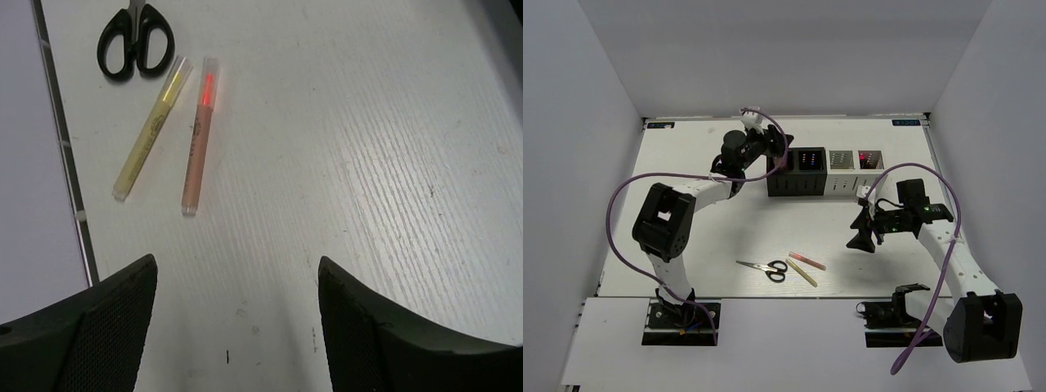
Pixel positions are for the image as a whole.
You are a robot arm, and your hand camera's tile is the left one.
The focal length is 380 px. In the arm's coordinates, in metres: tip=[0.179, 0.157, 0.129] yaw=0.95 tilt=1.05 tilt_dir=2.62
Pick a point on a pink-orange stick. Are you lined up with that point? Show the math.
Pink-orange stick: pixel (196, 140)
Where the gripper would land if lowered vertically: (273, 273)
Error right in the image ≈ -0.055 m
Error up in the image ≈ 0.096 m
Image right, in the arm's axes = (cos(yaw), sin(yaw)) = (cos(0.95), sin(0.95)) = (0.582, 0.813)
Image up, in the arm's axes = (-sin(yaw), cos(yaw)) = (-0.813, 0.582)
Move = error right × image right + error up × image up = -0.055 × (0.582, 0.813) + 0.096 × (-0.813, 0.582) = (-0.110, 0.011) m
New position = tip + move = (0.179, 0.157) + (-0.110, 0.011) = (0.069, 0.168) m
Distance to move = √((-0.110)² + 0.011²) = 0.111 m
Lined up (within 0.02 m)? 0.111 ≥ 0.02, so no
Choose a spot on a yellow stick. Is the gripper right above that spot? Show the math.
Yellow stick: pixel (149, 130)
Where the gripper would land if lowered vertically: (273, 273)
Error right in the image ≈ -0.092 m
Error up in the image ≈ 0.106 m
Image right, in the arm's axes = (cos(yaw), sin(yaw)) = (cos(0.95), sin(0.95)) = (0.582, 0.813)
Image up, in the arm's axes = (-sin(yaw), cos(yaw)) = (-0.813, 0.582)
Move = error right × image right + error up × image up = -0.092 × (0.582, 0.813) + 0.106 × (-0.813, 0.582) = (-0.140, -0.013) m
New position = tip + move = (0.179, 0.157) + (-0.140, -0.013) = (0.039, 0.144) m
Distance to move = √((-0.140)² + (-0.013)²) = 0.141 m
Lined up (within 0.02 m)? 0.141 ≥ 0.02, so no
